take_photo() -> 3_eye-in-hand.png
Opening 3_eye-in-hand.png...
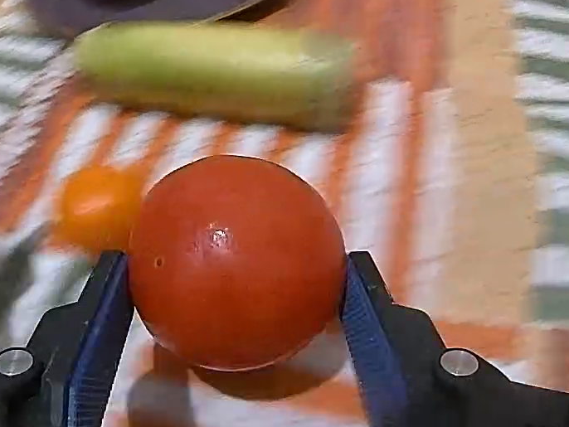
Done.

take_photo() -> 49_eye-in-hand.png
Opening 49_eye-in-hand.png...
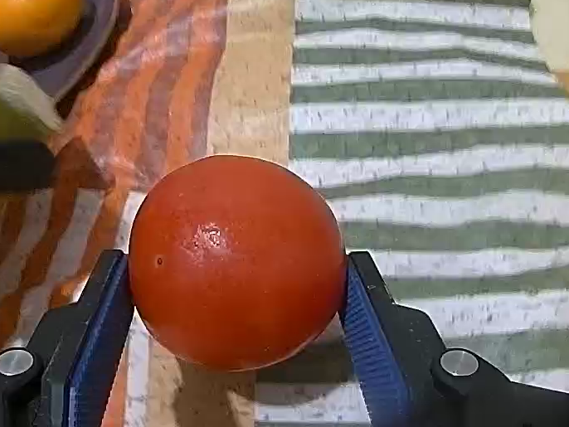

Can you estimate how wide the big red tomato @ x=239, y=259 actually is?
roughly 5 centimeters
